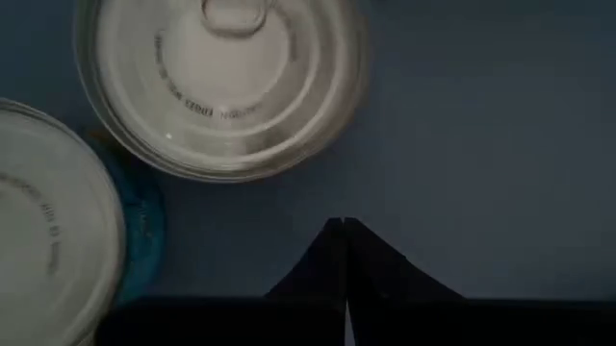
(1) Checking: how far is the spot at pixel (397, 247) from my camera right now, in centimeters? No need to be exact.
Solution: 13cm
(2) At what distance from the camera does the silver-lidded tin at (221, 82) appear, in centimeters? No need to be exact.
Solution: 10cm
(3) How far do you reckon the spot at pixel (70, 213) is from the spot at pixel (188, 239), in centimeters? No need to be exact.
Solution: 4cm
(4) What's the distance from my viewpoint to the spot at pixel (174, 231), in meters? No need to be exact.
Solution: 0.13m
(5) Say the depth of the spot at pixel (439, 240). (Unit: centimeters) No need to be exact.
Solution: 13cm
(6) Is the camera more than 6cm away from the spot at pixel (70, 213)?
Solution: yes
